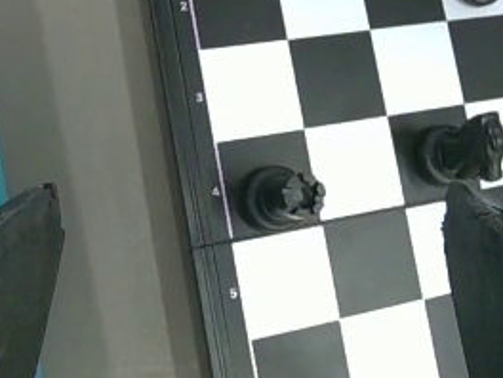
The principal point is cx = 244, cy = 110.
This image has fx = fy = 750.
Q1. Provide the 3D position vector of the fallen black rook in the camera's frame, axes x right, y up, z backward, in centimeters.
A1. (1.2, -3.1, -26.0)

